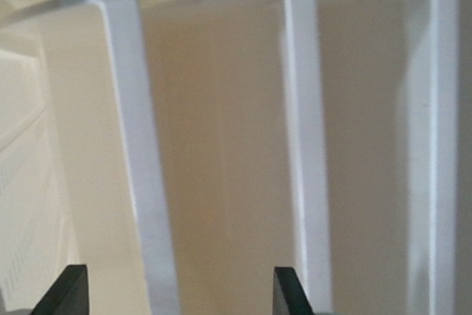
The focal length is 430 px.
sideways alignment to the drawer @ 153,199: Left by 0.8 centimetres.
Wrist image vertical direction from the gripper's centerline for the drawer @ 153,199: Up.
the drawer @ 153,199 z-depth: 14.6 centimetres.
